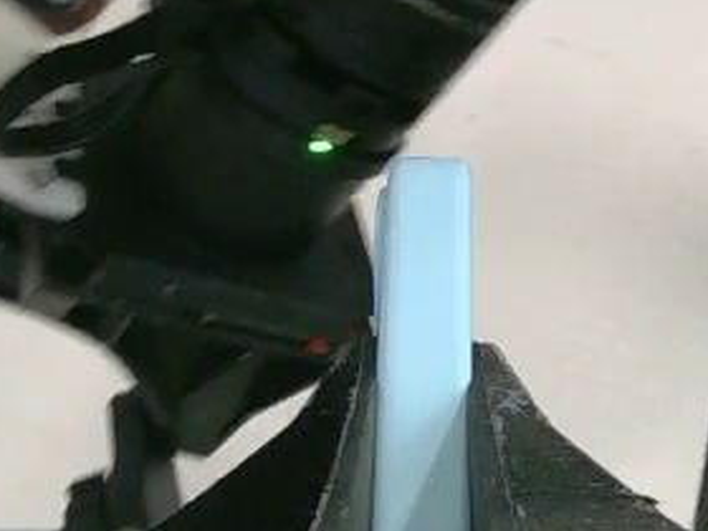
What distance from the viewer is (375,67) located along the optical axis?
0.199m

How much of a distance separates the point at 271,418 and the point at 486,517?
1.491ft

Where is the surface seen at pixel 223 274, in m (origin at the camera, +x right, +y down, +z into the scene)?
(-0.029, 0.002, 0.229)

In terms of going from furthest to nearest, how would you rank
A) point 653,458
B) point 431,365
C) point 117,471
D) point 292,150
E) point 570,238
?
point 570,238 → point 653,458 → point 117,471 → point 292,150 → point 431,365

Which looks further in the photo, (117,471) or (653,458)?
(653,458)

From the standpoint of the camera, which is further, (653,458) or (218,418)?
(653,458)

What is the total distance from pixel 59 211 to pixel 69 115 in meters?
0.023

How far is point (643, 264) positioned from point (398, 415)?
18.69 inches

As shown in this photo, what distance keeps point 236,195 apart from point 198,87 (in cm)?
2.5

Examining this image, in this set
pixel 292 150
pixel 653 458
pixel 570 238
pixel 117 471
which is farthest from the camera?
pixel 570 238

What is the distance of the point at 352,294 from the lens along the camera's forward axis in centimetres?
24.8

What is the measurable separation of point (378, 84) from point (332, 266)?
0.060 meters

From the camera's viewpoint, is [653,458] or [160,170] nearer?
[160,170]

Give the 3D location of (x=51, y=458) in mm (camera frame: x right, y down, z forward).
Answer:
(-157, 101, 533)

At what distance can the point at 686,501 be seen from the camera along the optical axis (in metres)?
0.484

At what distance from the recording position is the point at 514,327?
21.73 inches

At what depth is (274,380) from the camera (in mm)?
288

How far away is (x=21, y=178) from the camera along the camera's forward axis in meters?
0.212

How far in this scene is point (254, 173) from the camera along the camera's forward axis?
0.218m

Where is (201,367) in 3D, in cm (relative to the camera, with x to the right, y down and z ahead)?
(-4.0, 2.7, 27.0)

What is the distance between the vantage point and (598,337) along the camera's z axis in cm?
54.3

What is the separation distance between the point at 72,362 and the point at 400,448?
474 mm

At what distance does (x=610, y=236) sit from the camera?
581 millimetres
